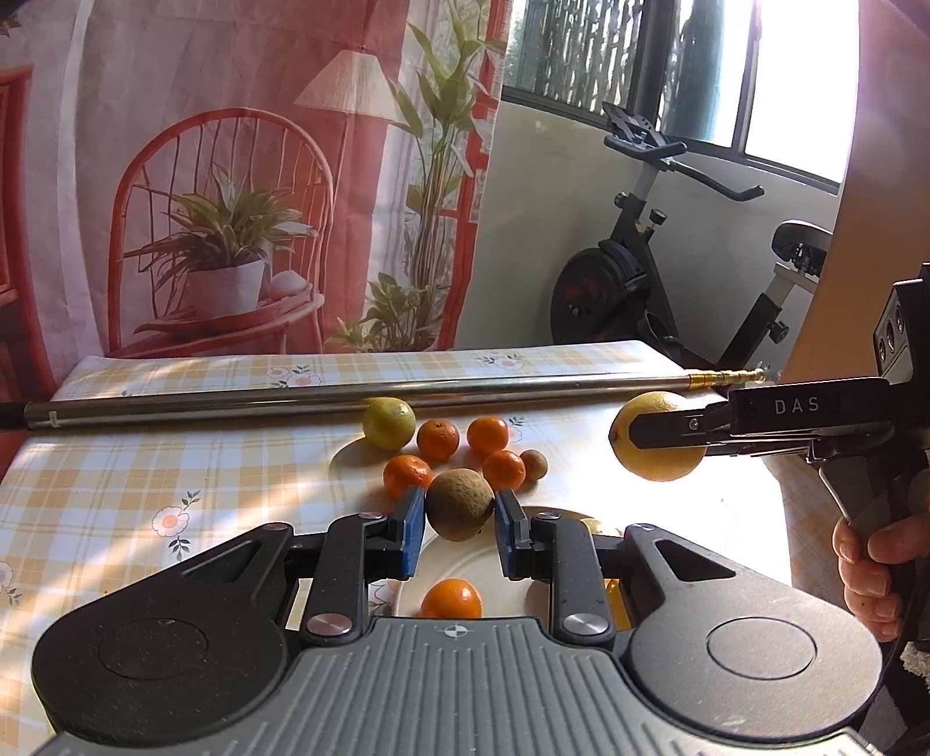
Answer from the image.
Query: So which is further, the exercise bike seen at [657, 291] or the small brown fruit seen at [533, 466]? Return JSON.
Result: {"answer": "exercise bike"}
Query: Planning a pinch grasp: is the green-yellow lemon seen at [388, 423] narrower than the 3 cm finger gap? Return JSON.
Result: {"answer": false}
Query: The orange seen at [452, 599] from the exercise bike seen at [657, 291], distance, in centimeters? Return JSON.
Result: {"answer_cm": 118.8}
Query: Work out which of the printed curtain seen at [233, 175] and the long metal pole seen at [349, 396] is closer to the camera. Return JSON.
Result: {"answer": "long metal pole"}
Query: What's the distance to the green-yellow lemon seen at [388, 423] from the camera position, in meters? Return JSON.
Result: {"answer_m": 0.369}
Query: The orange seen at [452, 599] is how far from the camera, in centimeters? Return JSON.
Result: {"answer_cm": 22.3}
